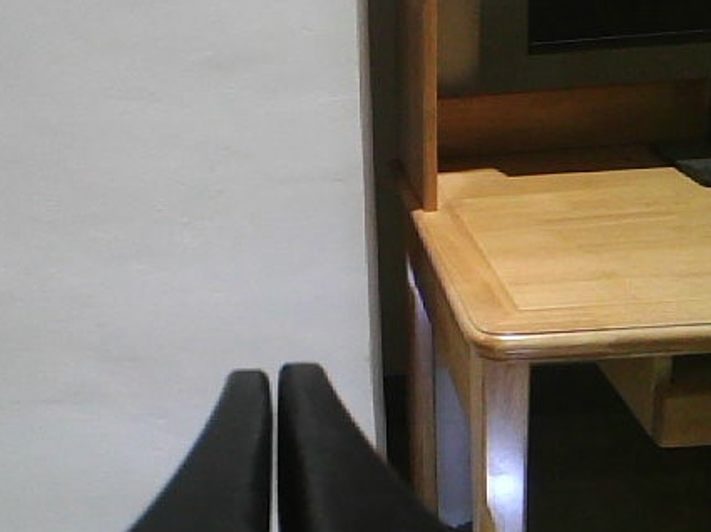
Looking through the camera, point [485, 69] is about 112.0 centimetres away.
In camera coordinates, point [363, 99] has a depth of 85.8 centimetres.
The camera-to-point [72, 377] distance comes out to 84.4 centimetres.
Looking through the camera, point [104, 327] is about 83.3 centimetres away.
